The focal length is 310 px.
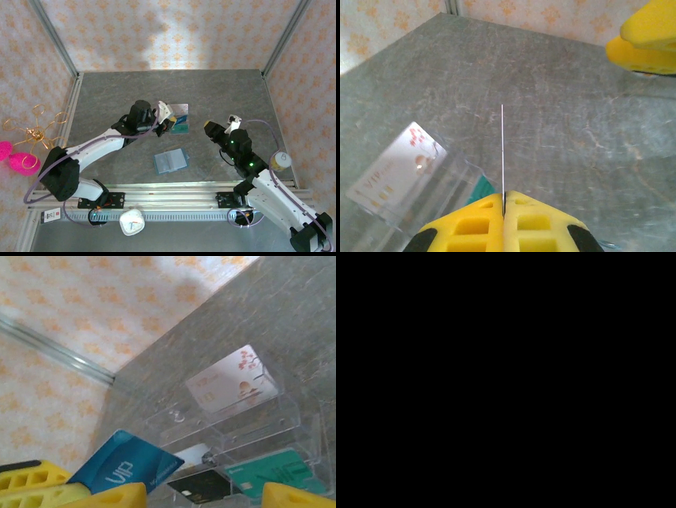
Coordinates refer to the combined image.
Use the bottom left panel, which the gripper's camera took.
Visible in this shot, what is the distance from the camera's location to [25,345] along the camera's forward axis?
901 mm

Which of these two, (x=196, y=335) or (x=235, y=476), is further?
(x=196, y=335)

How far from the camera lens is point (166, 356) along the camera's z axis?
2.315 ft

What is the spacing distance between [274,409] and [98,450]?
0.173m

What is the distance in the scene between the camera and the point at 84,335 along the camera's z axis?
0.878 m

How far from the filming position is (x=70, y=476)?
0.691 feet

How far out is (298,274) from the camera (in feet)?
1.464

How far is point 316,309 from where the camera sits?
0.381 metres

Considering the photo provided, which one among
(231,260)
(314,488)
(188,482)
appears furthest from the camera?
(231,260)

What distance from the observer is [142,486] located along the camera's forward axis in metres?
0.088

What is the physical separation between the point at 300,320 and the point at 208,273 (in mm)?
289

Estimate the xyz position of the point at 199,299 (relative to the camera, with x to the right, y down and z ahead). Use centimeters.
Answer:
(7.2, -18.5, 68.8)

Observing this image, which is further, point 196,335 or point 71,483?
point 196,335

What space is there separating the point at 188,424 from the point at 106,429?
466 millimetres

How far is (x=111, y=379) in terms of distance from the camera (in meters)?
0.999

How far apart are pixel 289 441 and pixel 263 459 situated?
3.0 cm

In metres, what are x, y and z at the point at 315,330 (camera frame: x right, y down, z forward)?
(0.184, -0.065, 0.366)

